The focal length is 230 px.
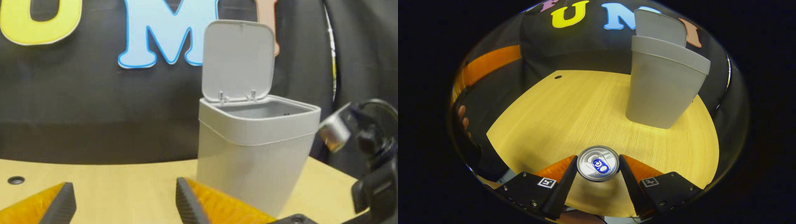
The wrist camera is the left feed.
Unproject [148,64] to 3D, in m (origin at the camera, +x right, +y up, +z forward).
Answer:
(-0.161, 0.178, 0.704)

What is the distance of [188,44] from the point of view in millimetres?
748

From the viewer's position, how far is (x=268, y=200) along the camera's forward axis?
0.424m

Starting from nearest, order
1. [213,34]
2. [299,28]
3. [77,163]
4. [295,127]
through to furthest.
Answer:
1. [295,127]
2. [213,34]
3. [77,163]
4. [299,28]

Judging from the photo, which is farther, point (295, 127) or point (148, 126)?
point (148, 126)

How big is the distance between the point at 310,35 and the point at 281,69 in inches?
10.25

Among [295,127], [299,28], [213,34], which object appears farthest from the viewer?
[299,28]

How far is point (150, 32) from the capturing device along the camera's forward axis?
683 mm

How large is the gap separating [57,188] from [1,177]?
655mm

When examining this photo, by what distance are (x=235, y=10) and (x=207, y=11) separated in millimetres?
130

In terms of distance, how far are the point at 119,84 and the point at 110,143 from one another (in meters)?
0.240

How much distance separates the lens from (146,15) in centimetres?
66.1

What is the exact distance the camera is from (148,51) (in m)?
0.694

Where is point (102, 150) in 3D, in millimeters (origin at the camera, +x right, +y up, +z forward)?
(-334, -164, 730)

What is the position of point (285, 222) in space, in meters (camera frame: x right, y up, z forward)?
(0.044, -0.056, 0.086)

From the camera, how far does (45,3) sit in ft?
1.711

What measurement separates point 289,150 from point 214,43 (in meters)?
0.313

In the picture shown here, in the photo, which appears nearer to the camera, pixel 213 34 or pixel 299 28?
pixel 213 34

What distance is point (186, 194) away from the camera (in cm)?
12.9

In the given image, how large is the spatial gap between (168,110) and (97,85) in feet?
0.859

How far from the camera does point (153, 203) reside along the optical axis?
540 millimetres

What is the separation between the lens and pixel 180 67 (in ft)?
2.485
